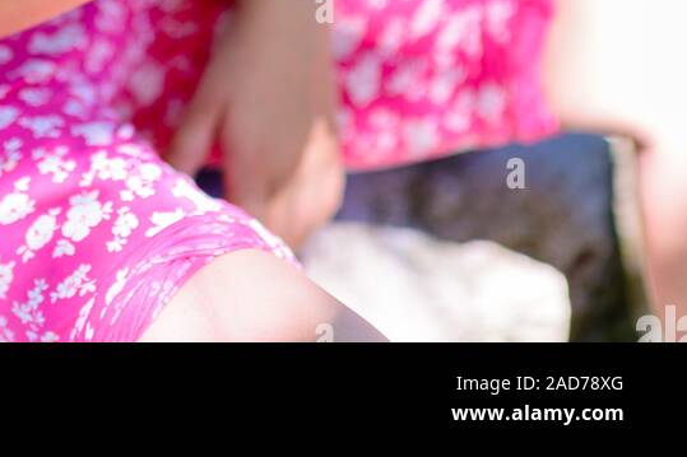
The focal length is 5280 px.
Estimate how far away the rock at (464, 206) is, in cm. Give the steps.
Edges: (335, 225), (620, 225)
Actual size ≈ 10.4 cm
Size in the image = 620 − 335 = 285 px
Depth = focal length × actual size / size in the image = 5280 × 10.4 / 285 = 192.7 cm
